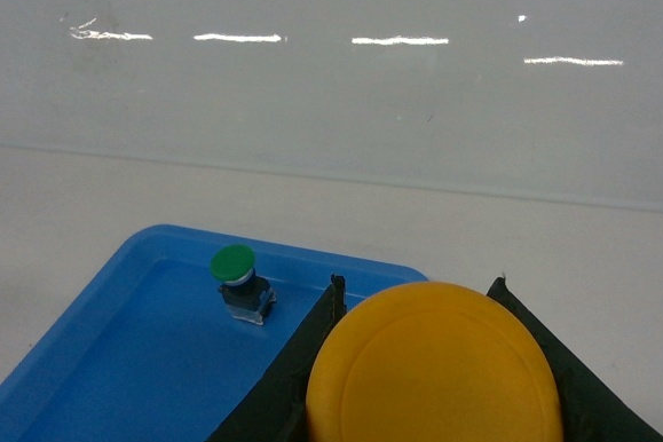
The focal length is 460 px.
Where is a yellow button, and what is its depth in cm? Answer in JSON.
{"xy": [435, 379], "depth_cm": 6.7}
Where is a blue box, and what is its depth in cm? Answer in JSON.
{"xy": [116, 368], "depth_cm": 40.6}
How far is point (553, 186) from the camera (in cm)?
51.5
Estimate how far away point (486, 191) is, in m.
0.534
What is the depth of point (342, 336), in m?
0.071
